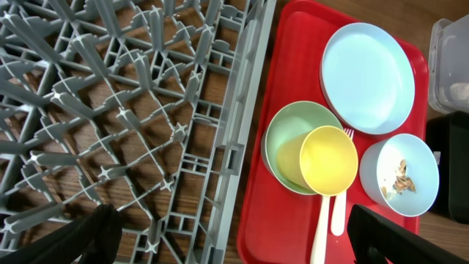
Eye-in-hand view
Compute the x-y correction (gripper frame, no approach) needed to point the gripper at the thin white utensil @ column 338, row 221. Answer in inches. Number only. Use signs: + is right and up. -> 6.0, -7.7
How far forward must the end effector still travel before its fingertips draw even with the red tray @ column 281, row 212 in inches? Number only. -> 7.1
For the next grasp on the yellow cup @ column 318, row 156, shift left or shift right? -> right
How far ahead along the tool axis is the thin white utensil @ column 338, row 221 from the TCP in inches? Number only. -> 7.2
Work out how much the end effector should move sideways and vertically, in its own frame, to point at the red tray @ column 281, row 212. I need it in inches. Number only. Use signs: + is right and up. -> 2.6, -6.9
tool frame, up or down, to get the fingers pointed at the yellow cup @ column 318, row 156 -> down
